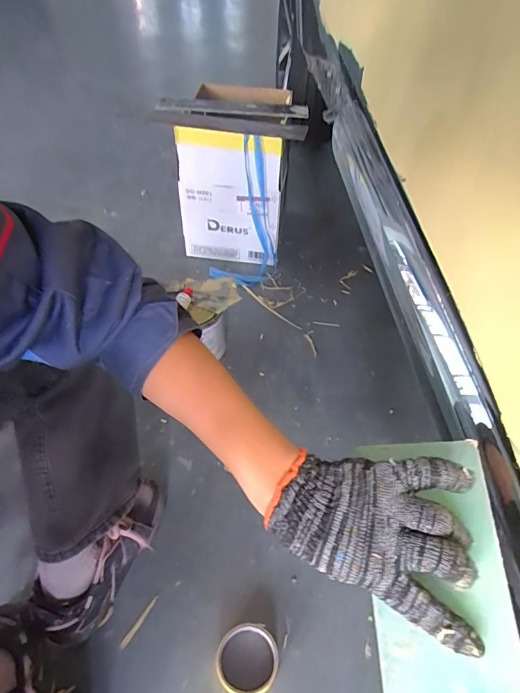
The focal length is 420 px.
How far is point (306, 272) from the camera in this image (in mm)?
1240

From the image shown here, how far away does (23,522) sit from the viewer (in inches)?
29.25

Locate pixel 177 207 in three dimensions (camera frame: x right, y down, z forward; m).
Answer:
(-0.325, -0.546, 1.662)

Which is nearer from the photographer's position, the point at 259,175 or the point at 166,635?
the point at 166,635

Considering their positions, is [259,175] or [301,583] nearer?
[301,583]

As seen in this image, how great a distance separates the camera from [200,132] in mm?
1028

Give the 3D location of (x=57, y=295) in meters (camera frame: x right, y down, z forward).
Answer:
(-0.146, -0.037, 0.303)

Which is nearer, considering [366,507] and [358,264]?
[366,507]

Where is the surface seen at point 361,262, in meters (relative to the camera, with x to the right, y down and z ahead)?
(0.300, -0.247, 1.235)

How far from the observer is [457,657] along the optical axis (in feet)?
0.915

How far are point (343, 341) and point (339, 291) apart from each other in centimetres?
20.0

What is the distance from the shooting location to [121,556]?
2.027ft

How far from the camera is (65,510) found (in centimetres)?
52.4

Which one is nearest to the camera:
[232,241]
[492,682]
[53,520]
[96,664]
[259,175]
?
[492,682]

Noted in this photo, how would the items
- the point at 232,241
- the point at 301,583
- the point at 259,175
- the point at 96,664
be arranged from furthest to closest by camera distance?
the point at 232,241 > the point at 259,175 > the point at 301,583 > the point at 96,664

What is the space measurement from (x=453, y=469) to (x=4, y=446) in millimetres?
893

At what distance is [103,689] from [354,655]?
1.175 feet

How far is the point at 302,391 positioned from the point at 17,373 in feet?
1.911

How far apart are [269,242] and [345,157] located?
41.3cm

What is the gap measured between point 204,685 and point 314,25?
1423 mm

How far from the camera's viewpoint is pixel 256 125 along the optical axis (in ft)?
3.476

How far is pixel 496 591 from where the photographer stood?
29.7 centimetres

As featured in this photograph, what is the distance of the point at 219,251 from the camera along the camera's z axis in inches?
48.90
